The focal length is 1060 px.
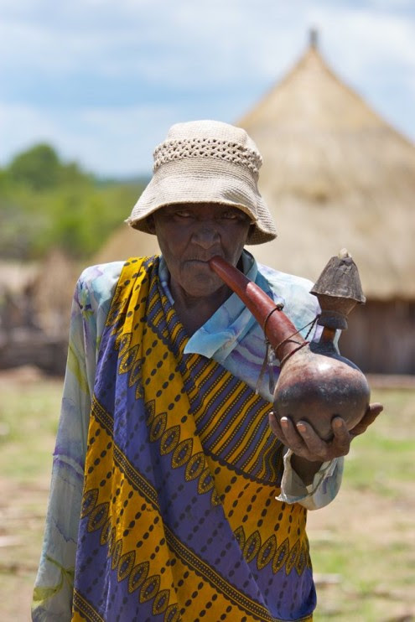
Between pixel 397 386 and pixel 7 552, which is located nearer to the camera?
pixel 7 552

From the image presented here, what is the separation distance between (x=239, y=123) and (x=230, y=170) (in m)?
17.0

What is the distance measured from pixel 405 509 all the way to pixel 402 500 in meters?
0.30

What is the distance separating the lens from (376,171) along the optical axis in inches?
715

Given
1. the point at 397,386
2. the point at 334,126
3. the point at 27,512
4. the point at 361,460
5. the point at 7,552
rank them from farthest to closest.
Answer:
the point at 334,126 > the point at 397,386 > the point at 361,460 > the point at 27,512 > the point at 7,552

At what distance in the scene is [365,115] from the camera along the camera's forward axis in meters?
19.0

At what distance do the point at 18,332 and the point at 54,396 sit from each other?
5.42 meters

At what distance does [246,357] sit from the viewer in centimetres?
244

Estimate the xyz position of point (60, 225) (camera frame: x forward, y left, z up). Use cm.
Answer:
(6581, 909, 533)

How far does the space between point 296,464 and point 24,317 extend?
17.7 metres

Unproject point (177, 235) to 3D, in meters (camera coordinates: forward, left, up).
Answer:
(2.38, 0.07, 0.17)

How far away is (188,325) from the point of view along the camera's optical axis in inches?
98.3

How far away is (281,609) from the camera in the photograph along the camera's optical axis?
2.50 metres

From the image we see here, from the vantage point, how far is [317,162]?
17812 millimetres

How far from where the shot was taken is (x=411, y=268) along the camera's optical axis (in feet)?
55.1

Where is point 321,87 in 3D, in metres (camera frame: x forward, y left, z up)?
(18.78, -2.02, 3.95)

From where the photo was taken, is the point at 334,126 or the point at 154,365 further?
the point at 334,126

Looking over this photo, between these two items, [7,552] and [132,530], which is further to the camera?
[7,552]

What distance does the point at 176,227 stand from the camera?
7.82 ft

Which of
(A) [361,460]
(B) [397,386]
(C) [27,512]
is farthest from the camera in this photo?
(B) [397,386]

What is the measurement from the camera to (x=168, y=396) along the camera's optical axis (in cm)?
240

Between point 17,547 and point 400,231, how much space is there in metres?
12.6

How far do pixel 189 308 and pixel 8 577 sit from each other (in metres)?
3.13
